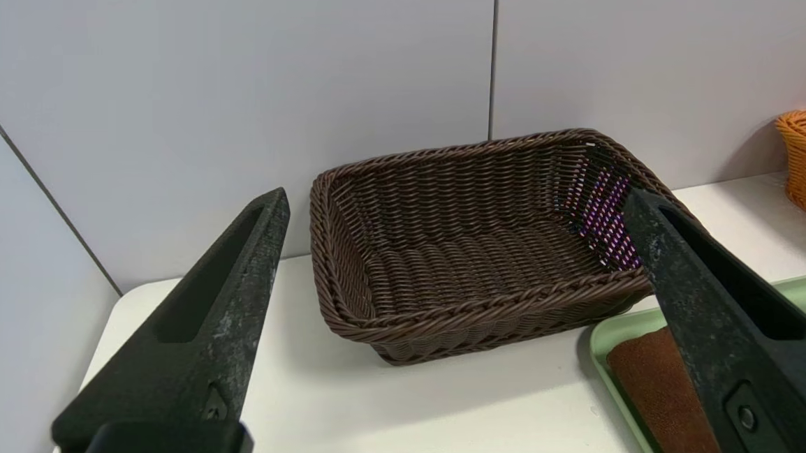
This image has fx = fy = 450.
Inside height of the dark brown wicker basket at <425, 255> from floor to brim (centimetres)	9.5 centimeters
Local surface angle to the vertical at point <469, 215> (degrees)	10 degrees
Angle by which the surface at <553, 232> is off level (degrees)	3 degrees
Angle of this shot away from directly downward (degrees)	50 degrees
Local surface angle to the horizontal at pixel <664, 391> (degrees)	47 degrees
